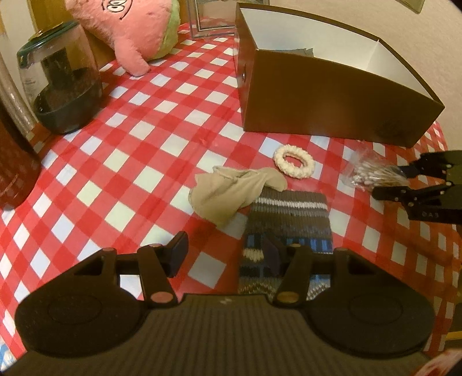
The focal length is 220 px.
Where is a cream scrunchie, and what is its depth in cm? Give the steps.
Location: (289, 169)
Edges: (273, 154), (314, 169)
Size in pixels = sqrt((314 - 273)^2 + (169 - 154)^2) = 44 px
Real size: about 5.1 cm
Distance = focal length * real size / size in pixels = 220 * 5.1 / 44 = 25.5 cm
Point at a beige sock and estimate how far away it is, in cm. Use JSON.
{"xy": [219, 193], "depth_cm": 20.4}
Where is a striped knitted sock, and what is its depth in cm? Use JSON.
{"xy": [297, 217], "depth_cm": 20.7}
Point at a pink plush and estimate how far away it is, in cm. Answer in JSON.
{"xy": [135, 28], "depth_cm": 26.9}
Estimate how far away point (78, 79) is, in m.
0.223
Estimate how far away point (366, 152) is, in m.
0.271
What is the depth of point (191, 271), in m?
0.187
